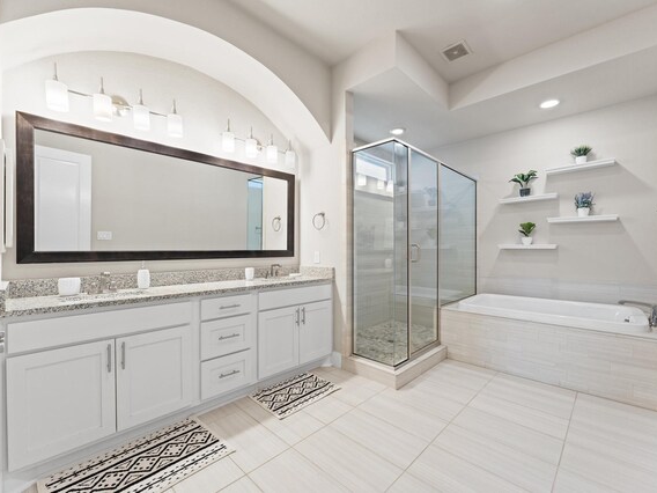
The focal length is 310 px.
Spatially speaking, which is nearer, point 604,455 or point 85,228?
point 604,455

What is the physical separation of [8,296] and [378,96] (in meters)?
3.17

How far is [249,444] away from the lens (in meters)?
1.80

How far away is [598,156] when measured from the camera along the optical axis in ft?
10.3

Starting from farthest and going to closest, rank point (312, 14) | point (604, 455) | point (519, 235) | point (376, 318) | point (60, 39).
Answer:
point (519, 235)
point (376, 318)
point (312, 14)
point (60, 39)
point (604, 455)

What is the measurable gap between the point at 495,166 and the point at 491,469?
341cm

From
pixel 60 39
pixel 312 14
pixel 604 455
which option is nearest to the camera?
pixel 604 455

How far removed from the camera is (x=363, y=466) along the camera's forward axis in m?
1.62

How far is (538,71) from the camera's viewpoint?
2625 millimetres

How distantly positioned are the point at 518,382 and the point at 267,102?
3394mm

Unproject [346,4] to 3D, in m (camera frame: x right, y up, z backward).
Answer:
(0.14, 1.79, -2.25)

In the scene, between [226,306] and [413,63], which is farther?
[413,63]

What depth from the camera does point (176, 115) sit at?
2.44 metres

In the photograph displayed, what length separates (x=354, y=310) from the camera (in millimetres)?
2942

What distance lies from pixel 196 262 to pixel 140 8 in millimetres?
1751

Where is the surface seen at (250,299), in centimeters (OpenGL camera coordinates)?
(-60, -41, -237)

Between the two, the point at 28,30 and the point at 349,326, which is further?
the point at 349,326

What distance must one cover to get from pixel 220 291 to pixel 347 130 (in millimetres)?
1862

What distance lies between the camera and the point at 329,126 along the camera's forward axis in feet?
9.89

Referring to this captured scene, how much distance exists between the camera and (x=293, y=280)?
2.67 metres

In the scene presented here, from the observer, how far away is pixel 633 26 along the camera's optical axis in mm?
2180

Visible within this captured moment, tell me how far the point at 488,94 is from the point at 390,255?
1.88 m

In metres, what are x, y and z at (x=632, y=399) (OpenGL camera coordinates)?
(2.21, -1.11, -2.14)
